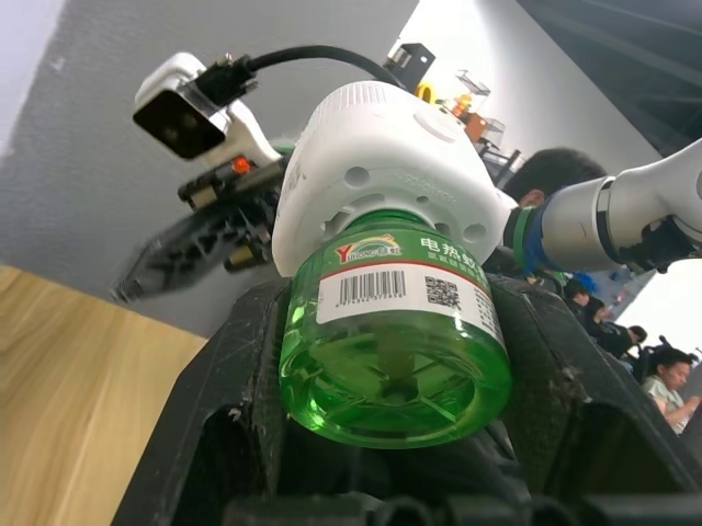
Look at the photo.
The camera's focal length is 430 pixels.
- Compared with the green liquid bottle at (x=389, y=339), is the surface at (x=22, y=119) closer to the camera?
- Nope.
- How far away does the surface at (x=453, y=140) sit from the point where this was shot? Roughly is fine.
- The camera is 0.11m from the surface at (x=453, y=140).
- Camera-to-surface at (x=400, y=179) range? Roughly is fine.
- Close to 0.10m.
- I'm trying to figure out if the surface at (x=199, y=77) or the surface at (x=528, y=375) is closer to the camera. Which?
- The nearer one is the surface at (x=528, y=375).
